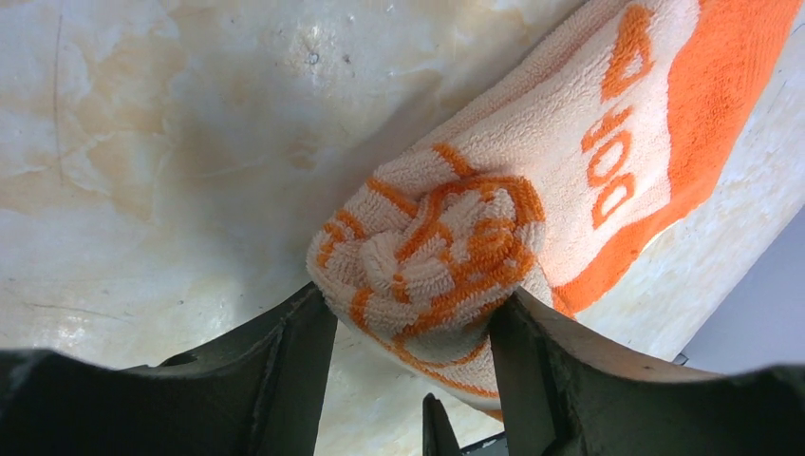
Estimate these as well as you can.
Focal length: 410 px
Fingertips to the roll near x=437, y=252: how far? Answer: 1.2 in
